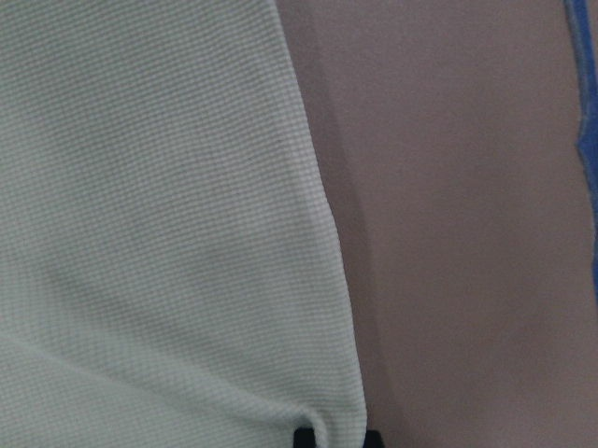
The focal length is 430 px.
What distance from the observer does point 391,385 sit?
0.493ft

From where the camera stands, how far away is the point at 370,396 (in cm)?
15.1

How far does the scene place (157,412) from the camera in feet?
0.49

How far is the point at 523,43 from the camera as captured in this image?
14.0 cm

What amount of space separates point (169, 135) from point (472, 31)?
10.5cm

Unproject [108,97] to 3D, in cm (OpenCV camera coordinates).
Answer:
(-6.4, -4.2, 14.4)

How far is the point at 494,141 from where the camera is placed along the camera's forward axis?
14.3cm

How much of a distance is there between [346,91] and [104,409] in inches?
5.47

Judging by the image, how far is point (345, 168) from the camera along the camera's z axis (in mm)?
145

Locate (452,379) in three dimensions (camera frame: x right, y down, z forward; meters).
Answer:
(0.053, 0.054, 0.149)

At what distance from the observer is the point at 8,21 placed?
5.68 inches

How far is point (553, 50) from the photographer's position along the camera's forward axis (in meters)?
0.14

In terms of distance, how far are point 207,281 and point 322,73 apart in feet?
0.26

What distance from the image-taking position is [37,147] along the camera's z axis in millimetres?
147

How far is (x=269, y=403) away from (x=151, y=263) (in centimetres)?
6.2

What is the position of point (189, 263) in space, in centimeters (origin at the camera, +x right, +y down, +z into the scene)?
(-3.7, 1.4, 14.6)

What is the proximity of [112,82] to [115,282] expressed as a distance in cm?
6.7

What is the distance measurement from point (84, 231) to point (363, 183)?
0.10 meters
